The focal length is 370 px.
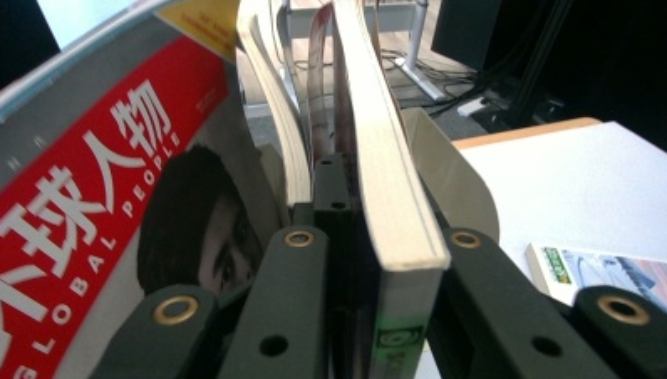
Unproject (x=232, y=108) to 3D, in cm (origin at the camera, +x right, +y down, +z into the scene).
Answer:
(-6.7, -5.4, 24.3)

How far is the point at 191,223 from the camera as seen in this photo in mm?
198

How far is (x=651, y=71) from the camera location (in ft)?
4.191

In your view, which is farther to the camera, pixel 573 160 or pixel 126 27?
pixel 573 160

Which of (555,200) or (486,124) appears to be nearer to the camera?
(555,200)

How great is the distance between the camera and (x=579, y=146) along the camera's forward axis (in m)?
0.578

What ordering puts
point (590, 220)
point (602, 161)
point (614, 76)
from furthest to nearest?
point (614, 76) > point (602, 161) > point (590, 220)

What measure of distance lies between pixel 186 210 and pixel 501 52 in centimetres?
202.4

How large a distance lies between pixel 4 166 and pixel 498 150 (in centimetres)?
57.8

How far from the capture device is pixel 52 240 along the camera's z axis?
0.123 metres

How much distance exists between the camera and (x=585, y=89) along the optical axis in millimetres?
1536

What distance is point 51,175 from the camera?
12.4cm

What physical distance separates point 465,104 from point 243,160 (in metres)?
1.919

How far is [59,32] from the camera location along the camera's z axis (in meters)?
1.397

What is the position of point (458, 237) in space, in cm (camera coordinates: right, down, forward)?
(2.7, 1.0, 7.9)

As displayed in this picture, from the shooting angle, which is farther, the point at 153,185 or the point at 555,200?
the point at 555,200

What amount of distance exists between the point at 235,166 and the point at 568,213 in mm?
433

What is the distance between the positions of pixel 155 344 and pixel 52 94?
4.62 inches

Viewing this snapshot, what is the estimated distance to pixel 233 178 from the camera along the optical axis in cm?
24.9

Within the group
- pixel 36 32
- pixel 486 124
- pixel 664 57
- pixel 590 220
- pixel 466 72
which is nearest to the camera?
pixel 590 220

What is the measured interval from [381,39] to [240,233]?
2.577m

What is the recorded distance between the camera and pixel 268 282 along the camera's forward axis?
63 millimetres

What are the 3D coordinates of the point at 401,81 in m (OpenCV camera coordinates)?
(0.401, -0.638, 2.139)
